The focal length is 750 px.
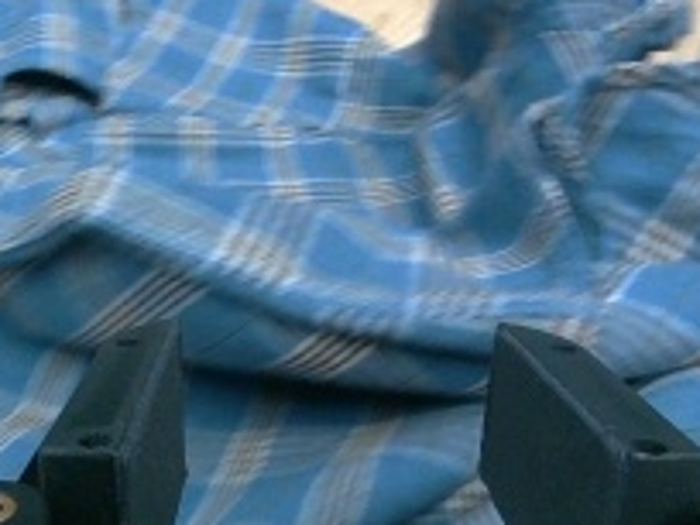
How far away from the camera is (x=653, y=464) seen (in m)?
0.07

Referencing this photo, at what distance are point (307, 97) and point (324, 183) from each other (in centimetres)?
6.3

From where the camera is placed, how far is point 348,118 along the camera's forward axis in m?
0.32

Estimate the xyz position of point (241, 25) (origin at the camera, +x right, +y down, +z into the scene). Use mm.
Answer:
(-52, -112, 360)

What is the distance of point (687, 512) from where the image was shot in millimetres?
72

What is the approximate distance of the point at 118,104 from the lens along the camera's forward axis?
0.31 m

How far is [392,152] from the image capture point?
0.30m

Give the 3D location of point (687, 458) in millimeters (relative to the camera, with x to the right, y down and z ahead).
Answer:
(31, 18, 72)

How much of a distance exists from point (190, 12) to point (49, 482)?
33.1cm

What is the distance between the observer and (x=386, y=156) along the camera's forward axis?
0.29 metres

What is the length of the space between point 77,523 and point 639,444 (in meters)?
0.05

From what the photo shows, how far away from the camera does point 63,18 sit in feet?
1.09

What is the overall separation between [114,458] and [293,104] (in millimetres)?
273

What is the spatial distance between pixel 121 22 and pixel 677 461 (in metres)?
0.34

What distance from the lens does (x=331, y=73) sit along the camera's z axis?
0.34 m

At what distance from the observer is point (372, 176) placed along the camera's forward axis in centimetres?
28.6

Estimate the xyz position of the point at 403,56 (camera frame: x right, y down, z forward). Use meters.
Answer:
(0.022, -0.090, 0.340)
